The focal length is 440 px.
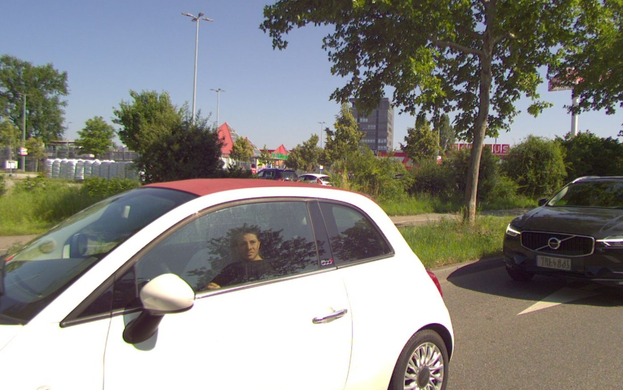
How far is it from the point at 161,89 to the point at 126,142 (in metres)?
4.75

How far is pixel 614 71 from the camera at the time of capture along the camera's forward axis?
1855cm

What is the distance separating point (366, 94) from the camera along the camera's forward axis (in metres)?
12.1

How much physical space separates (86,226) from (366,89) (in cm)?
1169

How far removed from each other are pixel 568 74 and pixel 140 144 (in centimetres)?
1927

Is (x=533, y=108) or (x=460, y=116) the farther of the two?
(x=460, y=116)

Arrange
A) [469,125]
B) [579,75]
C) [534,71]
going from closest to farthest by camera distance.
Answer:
[534,71] → [469,125] → [579,75]

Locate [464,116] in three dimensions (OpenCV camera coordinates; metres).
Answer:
(4.55, -2.23, 13.07)

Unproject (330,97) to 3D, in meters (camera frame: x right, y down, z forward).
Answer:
(0.40, -1.95, 9.19)

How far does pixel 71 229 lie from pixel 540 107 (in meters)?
13.1

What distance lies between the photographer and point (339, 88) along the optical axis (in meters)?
9.01

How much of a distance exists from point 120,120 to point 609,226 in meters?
33.6

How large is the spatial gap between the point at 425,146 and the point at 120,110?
23057 millimetres

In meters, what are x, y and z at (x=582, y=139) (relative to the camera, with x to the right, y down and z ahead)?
(21.21, -4.16, 34.39)

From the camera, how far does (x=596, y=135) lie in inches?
1351

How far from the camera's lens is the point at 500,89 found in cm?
1278

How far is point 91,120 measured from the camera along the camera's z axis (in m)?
56.8

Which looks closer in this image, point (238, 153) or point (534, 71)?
point (534, 71)

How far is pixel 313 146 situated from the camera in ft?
159

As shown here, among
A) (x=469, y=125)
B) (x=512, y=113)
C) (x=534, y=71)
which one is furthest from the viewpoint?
(x=469, y=125)

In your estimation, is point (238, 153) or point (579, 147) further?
point (238, 153)

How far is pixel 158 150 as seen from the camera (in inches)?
568

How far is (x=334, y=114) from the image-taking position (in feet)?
94.0
